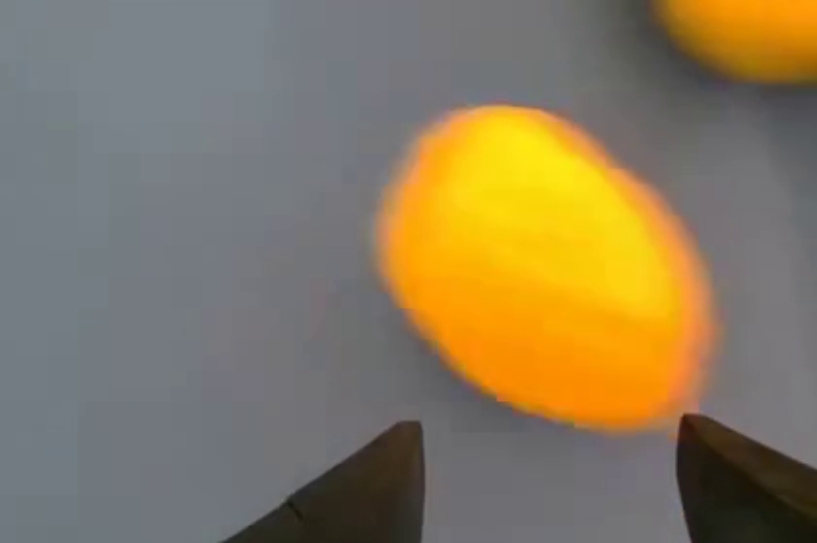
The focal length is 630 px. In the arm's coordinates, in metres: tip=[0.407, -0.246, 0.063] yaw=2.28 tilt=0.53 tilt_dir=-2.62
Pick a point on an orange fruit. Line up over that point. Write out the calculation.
Orange fruit: at (544, 268)
Going straight down, the gripper lands at: (499, 451)
Error right in the image ≈ 0.002 m
Error up in the image ≈ 0.034 m
Image right, in the arm's axes = (cos(yaw), sin(yaw)) = (cos(2.28), sin(2.28)) = (-0.651, 0.759)
Image up, in the arm's axes = (-sin(yaw), cos(yaw)) = (-0.759, -0.651)
Move = error right × image right + error up × image up = 0.002 × (-0.651, 0.759) + 0.034 × (-0.759, -0.651) = (-0.027, -0.021) m
Goal = tip + move = (0.407, -0.246) + (-0.027, -0.021) = (0.380, -0.267) m
Distance to move = √((-0.027)² + (-0.021)²) = 0.034 m
Already lined up (within 0.02 m)? 0.034 ≥ 0.02, so no
